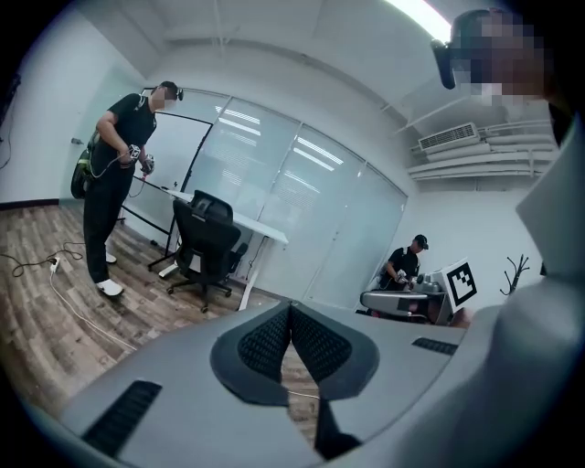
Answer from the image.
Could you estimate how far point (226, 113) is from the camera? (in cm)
143.7 centimeters.
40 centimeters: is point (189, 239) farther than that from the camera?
Yes.
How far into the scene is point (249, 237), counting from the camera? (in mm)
1752 millimeters.
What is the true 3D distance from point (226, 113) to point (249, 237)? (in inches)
69.1 inches.
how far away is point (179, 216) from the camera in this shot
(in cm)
78.4 centimeters.
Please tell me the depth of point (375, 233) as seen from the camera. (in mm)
1926 millimeters.
